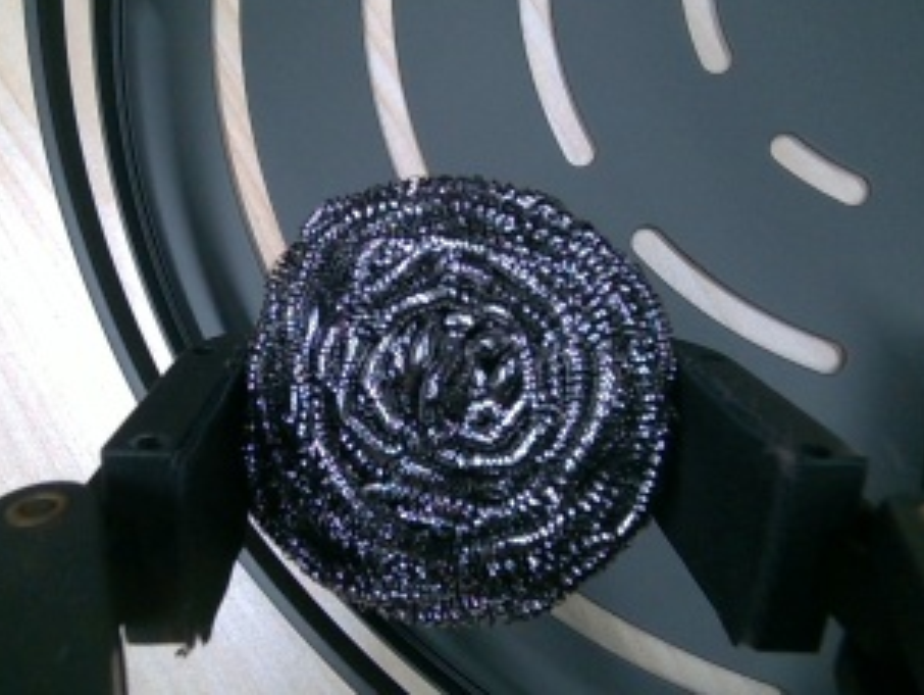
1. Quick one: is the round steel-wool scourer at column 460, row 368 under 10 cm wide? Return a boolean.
True
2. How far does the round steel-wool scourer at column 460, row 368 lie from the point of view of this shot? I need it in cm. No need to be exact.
7 cm.
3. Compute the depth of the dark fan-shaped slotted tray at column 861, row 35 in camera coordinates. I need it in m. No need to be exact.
0.16 m.
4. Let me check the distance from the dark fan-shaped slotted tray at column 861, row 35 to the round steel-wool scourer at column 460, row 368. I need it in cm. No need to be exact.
16 cm.
